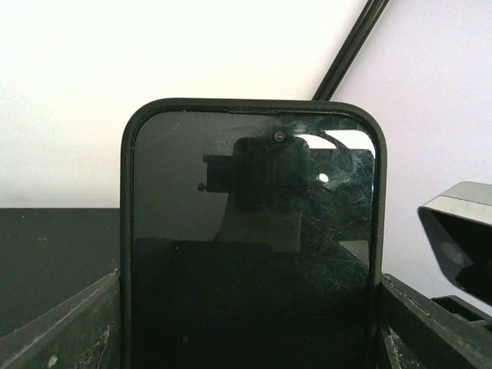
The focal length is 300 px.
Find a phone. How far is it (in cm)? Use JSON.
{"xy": [251, 211], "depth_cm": 8.7}
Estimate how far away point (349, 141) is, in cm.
8.7
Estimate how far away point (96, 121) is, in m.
0.494
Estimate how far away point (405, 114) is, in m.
0.596
